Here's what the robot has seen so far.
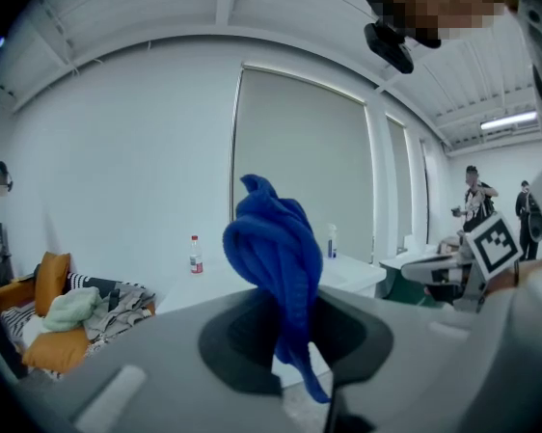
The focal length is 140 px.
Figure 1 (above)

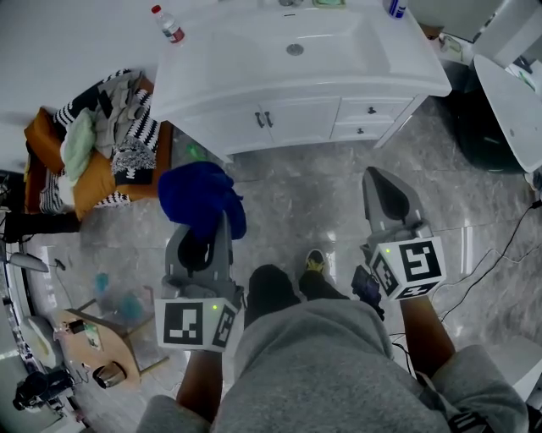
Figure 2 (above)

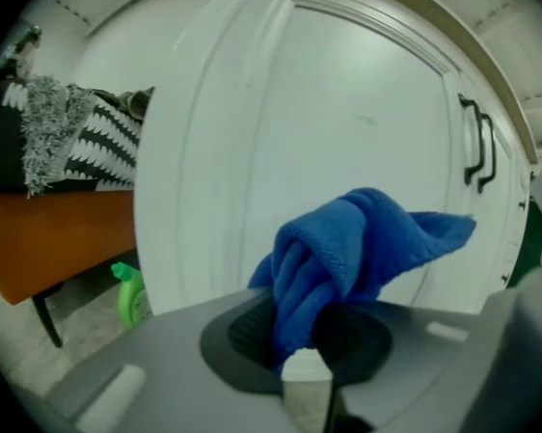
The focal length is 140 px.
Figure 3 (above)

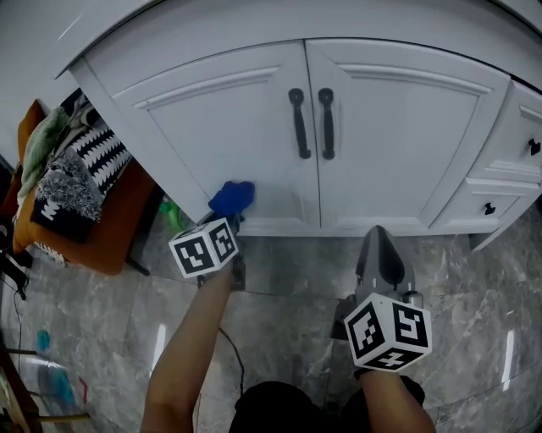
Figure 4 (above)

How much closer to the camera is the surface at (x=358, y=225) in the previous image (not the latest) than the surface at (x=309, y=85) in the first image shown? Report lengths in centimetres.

111.8 centimetres

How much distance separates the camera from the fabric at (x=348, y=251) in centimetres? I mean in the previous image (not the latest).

approximately 7.3 centimetres

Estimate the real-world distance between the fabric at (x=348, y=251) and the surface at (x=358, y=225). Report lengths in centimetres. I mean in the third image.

approximately 1.6 centimetres

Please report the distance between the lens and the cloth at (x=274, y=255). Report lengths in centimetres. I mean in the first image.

approximately 8.7 centimetres

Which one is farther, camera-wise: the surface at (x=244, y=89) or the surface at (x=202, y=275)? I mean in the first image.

the surface at (x=244, y=89)

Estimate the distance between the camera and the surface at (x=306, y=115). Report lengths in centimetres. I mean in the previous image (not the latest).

approximately 8.7 centimetres

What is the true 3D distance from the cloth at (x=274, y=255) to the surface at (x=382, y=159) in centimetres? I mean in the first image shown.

approximately 185.1 centimetres

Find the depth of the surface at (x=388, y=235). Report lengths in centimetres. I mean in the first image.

approximately 127.5 centimetres

